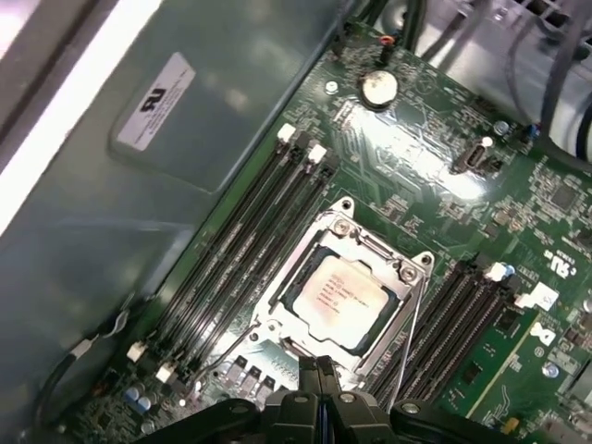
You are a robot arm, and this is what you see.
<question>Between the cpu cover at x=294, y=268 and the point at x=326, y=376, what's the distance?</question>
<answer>About 3.4 in.</answer>
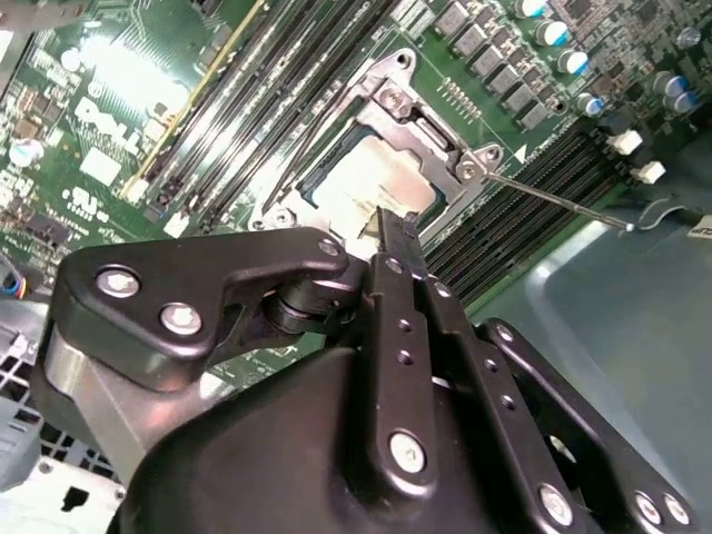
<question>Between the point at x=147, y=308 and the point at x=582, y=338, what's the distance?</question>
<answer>About 6.9 in.</answer>
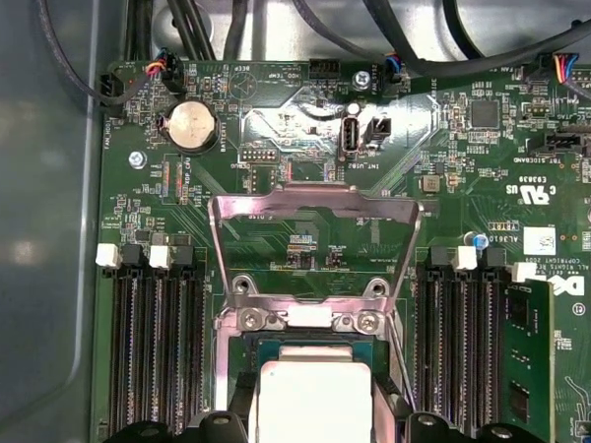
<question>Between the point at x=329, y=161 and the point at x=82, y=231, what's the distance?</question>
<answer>About 4.2 in.</answer>
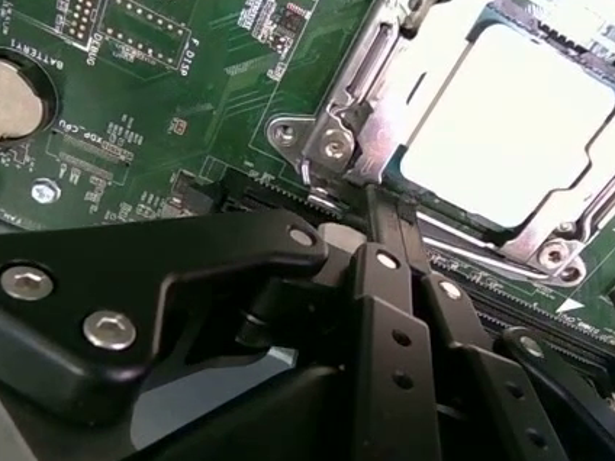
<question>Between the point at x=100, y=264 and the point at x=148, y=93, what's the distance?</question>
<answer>About 3.1 in.</answer>
